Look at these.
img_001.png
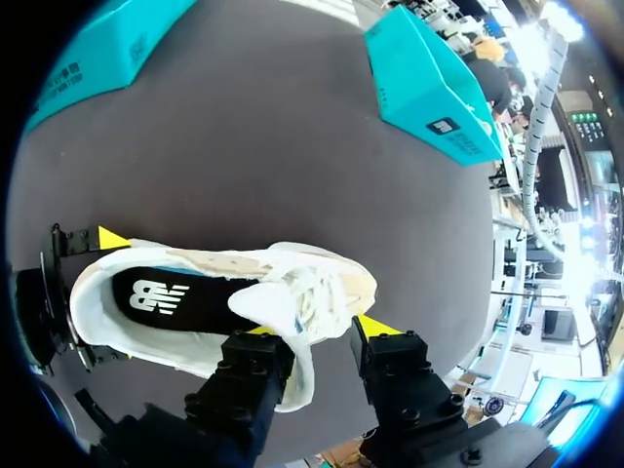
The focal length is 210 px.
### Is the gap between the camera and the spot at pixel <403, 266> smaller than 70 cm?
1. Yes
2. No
1

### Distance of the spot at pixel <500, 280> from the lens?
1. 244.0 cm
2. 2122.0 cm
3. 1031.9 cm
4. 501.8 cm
1

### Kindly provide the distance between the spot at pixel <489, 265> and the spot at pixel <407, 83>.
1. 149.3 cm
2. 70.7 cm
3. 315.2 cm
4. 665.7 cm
2

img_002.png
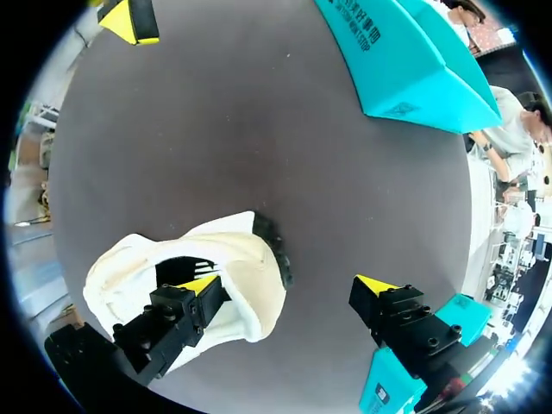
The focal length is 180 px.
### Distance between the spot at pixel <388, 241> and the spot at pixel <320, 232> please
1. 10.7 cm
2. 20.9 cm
1

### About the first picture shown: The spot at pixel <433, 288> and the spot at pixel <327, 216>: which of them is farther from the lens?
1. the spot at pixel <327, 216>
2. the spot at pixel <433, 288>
2

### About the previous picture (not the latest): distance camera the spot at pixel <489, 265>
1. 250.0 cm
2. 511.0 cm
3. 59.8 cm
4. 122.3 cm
3

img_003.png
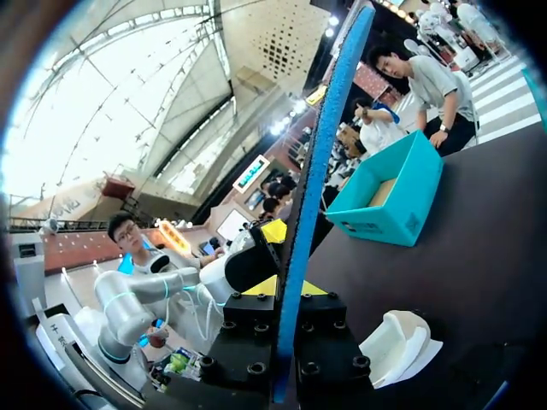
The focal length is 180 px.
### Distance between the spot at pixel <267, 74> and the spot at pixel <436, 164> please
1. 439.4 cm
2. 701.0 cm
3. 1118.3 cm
2

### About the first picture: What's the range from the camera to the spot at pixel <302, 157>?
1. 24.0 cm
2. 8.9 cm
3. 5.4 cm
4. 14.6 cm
1

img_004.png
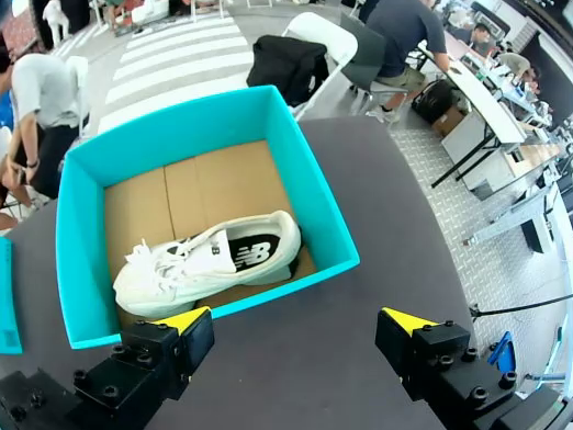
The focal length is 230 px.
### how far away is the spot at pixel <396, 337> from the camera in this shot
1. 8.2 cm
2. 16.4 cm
1

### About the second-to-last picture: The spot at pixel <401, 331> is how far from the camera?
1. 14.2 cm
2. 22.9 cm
1

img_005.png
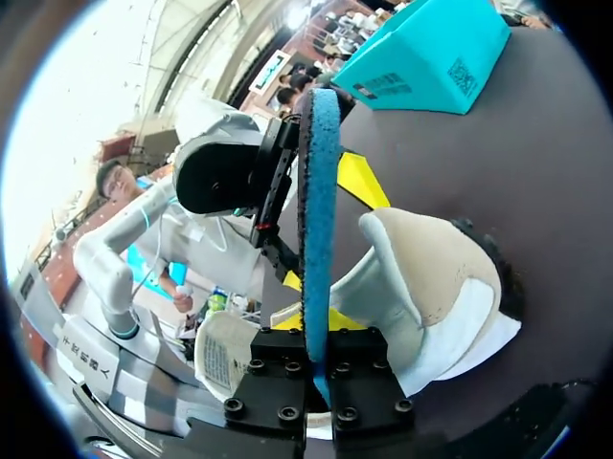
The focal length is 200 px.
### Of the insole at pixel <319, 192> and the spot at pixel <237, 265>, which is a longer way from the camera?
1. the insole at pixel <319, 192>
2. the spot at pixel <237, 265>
2

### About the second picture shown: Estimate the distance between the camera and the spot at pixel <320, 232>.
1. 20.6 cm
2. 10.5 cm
1

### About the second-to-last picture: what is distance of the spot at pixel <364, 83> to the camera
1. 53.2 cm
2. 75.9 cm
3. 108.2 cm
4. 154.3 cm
3

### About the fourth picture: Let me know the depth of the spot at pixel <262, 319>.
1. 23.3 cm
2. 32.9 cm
2

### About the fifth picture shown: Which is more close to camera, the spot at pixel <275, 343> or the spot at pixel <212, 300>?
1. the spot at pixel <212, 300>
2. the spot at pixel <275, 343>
2

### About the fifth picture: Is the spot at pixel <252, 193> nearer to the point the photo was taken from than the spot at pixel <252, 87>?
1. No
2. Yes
2

